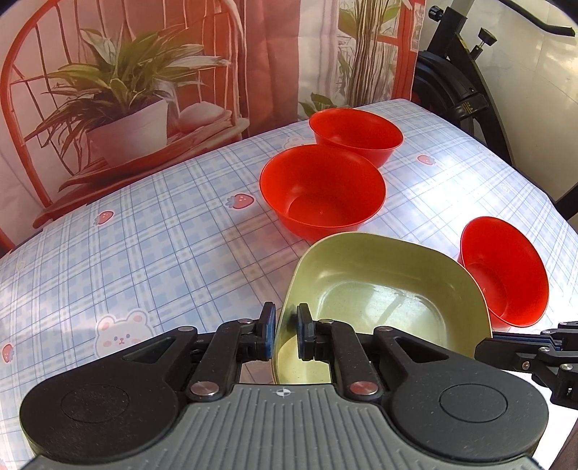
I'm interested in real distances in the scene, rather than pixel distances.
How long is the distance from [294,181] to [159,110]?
0.270 meters

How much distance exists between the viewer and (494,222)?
203 mm

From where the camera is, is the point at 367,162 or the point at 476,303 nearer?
the point at 476,303

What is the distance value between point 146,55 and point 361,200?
0.356 meters

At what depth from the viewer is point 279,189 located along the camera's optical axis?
0.256 m

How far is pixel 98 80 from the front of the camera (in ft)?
0.850

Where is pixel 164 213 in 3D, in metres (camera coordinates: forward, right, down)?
(0.281, -0.133, -0.033)

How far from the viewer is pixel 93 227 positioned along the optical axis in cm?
27.2

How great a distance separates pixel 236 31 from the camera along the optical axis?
32.1 cm

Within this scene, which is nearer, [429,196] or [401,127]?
[429,196]

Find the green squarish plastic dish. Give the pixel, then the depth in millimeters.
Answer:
[383,289], 176 millimeters

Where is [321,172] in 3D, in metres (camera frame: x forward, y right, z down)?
(0.272, 0.040, -0.074)

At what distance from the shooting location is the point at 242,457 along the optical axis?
36 millimetres

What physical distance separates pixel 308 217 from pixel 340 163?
67mm

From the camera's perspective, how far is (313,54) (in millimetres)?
422

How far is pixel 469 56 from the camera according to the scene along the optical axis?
45.6 cm

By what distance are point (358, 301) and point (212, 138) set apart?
41.0cm

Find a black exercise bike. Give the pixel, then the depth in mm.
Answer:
(459, 82), 525 mm

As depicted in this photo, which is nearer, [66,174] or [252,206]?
[252,206]
